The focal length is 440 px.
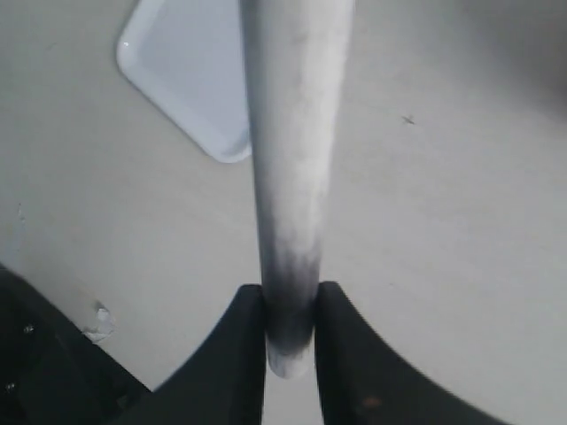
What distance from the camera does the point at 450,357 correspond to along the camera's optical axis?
0.982 ft

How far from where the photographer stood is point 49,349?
0.456 meters

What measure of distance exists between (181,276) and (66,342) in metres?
0.155

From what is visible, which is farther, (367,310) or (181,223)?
(181,223)

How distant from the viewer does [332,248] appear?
34.1 centimetres

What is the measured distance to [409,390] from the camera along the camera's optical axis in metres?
0.069

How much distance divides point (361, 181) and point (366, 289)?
0.264ft

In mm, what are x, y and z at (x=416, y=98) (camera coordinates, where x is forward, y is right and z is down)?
(315, 97, -70)

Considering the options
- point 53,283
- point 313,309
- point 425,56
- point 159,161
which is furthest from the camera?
point 53,283

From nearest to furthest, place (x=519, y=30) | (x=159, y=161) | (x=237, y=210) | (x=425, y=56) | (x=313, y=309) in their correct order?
(x=313, y=309)
(x=519, y=30)
(x=425, y=56)
(x=237, y=210)
(x=159, y=161)

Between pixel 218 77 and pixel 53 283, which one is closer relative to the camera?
pixel 218 77

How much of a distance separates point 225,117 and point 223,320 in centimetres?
31.1

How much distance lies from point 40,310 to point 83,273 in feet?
0.204

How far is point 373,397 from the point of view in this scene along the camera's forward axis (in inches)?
2.64

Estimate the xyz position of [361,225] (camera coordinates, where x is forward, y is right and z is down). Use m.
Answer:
(0.331, 0.060, 0.022)

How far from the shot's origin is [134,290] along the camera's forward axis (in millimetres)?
434

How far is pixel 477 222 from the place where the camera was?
294mm

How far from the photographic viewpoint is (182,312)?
40.6 centimetres

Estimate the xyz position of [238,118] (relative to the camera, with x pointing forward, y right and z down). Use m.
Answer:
(0.382, -0.038, -0.068)

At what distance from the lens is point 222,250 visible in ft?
1.272

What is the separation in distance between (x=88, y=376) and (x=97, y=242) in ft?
0.455

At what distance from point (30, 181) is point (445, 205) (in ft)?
1.499

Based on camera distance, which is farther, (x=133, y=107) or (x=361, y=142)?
(x=133, y=107)
